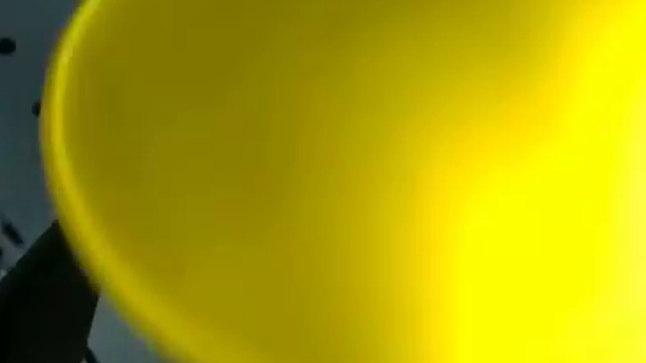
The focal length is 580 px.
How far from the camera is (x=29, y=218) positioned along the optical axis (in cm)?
23.3

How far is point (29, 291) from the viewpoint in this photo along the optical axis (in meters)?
0.089

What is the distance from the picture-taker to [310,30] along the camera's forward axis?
74 mm

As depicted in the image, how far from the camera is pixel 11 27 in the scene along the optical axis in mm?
185

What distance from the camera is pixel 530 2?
8.0 cm

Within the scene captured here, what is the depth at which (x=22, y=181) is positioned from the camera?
22.1 centimetres

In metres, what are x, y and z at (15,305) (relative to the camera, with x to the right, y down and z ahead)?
(-0.047, 0.019, 0.086)

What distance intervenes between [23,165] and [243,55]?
178 mm

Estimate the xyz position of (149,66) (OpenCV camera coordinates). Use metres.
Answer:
(-0.020, -0.013, 0.069)

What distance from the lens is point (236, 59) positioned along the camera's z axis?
0.071 meters

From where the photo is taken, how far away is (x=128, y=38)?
70 millimetres

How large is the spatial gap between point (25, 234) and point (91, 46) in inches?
7.74

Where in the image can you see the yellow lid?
(422,181)
